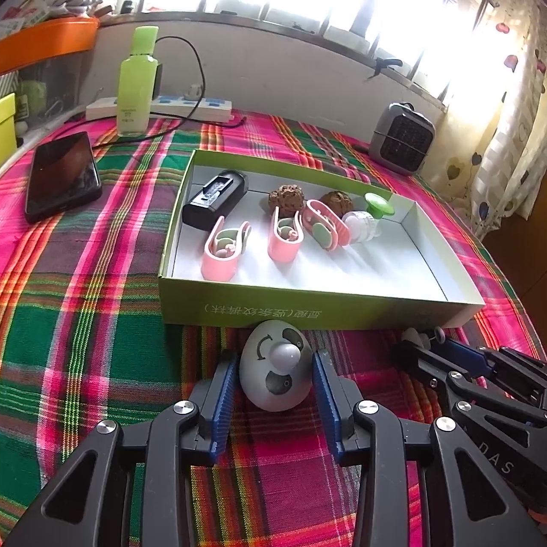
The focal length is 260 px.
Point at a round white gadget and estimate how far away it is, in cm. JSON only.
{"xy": [275, 369], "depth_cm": 11.2}
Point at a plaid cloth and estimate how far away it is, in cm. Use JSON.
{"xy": [52, 338], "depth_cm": 10.3}
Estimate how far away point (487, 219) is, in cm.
51.9
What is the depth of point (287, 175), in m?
0.221
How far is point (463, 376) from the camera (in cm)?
11.0
